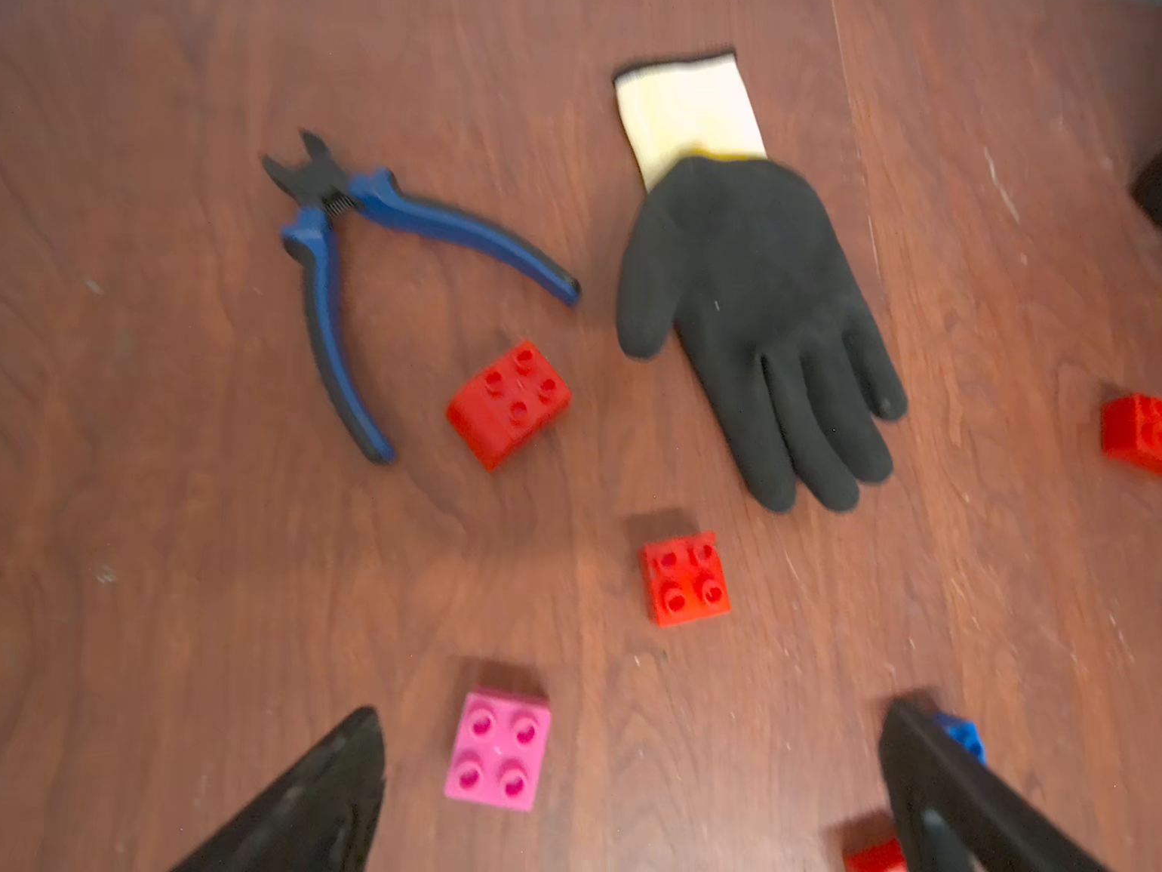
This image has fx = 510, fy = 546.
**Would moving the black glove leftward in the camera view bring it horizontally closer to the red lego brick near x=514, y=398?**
yes

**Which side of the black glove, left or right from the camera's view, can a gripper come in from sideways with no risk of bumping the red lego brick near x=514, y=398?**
right

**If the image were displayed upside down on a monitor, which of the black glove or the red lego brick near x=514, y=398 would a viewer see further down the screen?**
the black glove

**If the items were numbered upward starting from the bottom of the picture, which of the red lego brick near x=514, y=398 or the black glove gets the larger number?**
the black glove

